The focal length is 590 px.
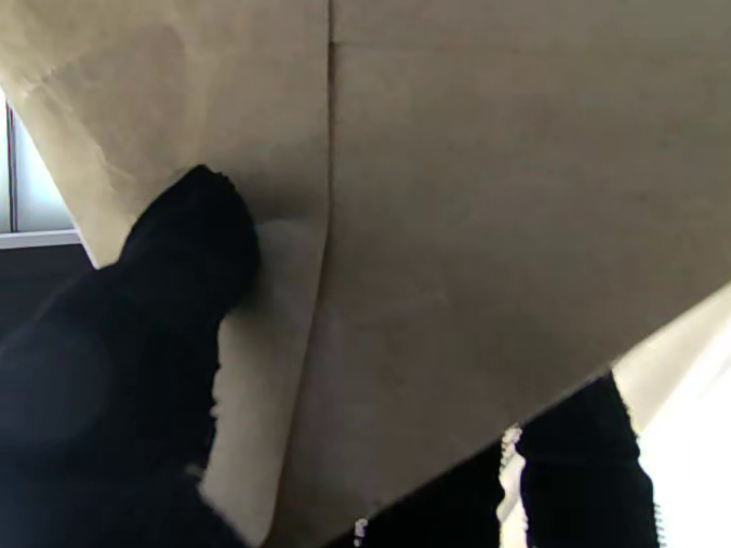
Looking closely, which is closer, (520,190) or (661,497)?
(520,190)

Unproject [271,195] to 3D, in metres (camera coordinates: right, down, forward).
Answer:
(-0.018, -0.015, 0.111)

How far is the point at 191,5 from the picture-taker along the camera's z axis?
0.115m

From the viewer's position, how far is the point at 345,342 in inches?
4.17

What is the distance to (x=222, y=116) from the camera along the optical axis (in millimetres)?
115

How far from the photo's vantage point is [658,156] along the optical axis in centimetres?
9.7

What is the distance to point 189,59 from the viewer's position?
0.384 feet

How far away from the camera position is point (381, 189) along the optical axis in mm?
106

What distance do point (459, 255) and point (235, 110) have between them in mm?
52

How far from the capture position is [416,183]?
105mm

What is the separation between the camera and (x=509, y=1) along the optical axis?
0.102m

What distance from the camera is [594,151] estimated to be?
99 mm

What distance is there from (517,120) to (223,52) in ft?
0.191

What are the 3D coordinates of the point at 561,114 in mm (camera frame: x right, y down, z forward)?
(31, -26, 100)

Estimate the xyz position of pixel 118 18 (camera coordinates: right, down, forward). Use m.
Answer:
(-0.054, -0.056, 0.121)

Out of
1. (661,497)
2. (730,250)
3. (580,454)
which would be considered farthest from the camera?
(661,497)

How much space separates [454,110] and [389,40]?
0.018 m

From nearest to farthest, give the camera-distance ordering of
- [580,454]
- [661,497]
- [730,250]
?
[730,250]
[580,454]
[661,497]

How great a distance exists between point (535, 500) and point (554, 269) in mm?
46

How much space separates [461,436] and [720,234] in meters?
0.050

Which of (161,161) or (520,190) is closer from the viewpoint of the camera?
(520,190)

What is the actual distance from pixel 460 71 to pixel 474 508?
0.258 ft

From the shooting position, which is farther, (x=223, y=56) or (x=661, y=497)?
(x=661, y=497)
